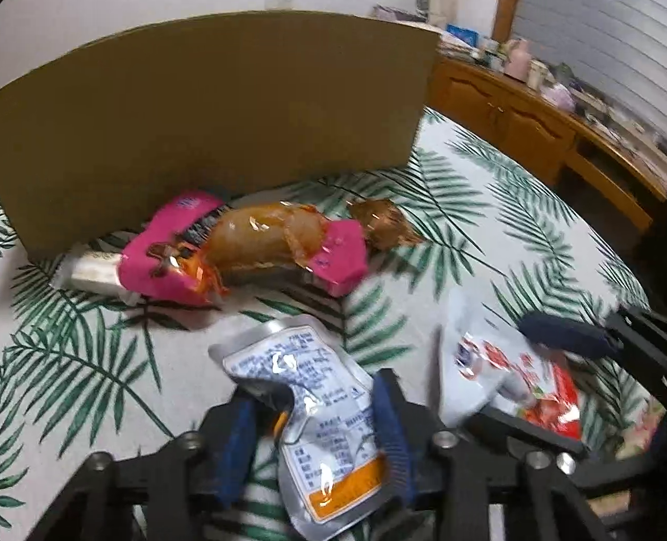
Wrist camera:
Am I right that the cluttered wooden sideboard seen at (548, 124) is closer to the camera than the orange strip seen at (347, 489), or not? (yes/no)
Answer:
No
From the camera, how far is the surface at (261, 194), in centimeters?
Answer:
~21.1cm
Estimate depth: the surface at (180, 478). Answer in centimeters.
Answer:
~5.7cm
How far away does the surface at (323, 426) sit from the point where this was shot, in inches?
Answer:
~3.8in
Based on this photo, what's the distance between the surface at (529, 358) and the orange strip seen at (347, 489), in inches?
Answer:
~4.6in
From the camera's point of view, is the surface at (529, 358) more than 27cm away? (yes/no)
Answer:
No
